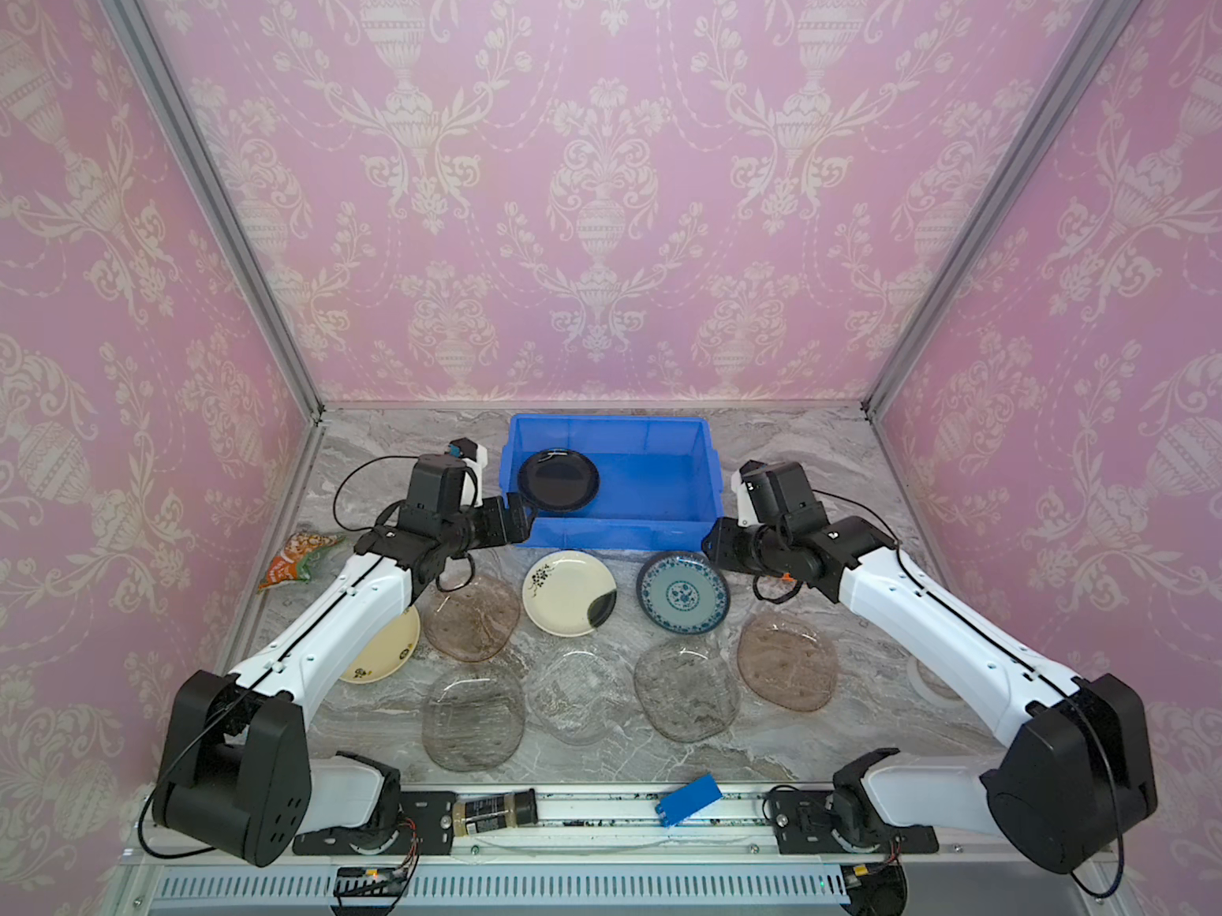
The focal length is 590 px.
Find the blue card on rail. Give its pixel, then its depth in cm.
(677, 805), 75.0 cm
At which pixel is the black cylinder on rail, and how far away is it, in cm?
(518, 808), 73.7 cm
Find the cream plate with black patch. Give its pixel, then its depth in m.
(569, 592), 0.960 m
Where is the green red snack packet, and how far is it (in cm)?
(300, 554), 98.9 cm
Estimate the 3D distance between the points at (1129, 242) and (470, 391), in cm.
104.6
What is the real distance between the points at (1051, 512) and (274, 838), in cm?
101.3
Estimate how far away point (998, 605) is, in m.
0.926
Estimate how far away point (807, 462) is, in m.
1.145
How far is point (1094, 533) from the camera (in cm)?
76.5
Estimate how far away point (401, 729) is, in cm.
83.6
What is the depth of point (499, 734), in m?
0.829
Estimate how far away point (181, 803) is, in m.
0.425
